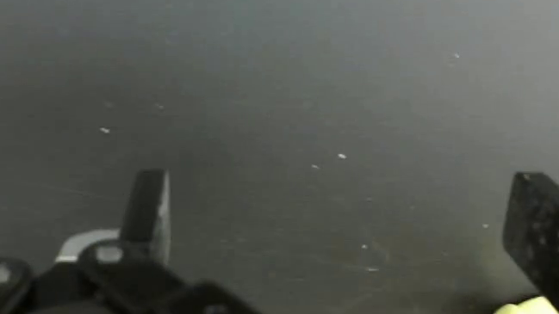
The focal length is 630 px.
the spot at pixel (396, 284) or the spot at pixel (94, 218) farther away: the spot at pixel (396, 284)
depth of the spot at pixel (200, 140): 0.307m
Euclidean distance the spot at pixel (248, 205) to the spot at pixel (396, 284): 0.106m
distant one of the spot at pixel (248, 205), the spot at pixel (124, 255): the spot at pixel (248, 205)
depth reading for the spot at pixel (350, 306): 0.375m
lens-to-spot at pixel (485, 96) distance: 0.331m
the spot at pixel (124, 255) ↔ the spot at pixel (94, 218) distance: 0.209m
